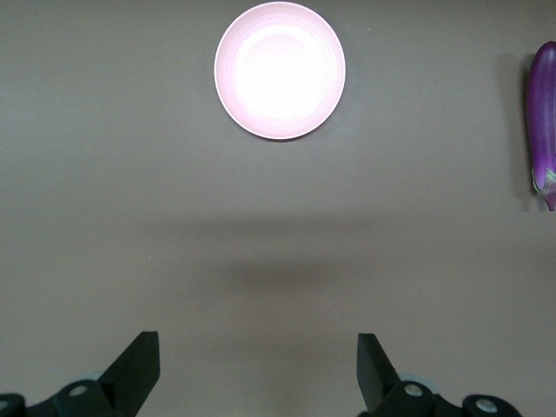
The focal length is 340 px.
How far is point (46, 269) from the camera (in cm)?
58.3
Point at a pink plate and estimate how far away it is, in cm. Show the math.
Position in the image: (279, 62)
Endpoints: (215, 70), (344, 70)
Apparent size = 344 - 215 = 129 px
Real size ≈ 19.5 cm
Distance = focal length · real size / apparent size = 340 · 19.5 / 129 = 51.4 cm
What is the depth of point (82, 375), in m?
0.610
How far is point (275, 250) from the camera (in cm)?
56.9
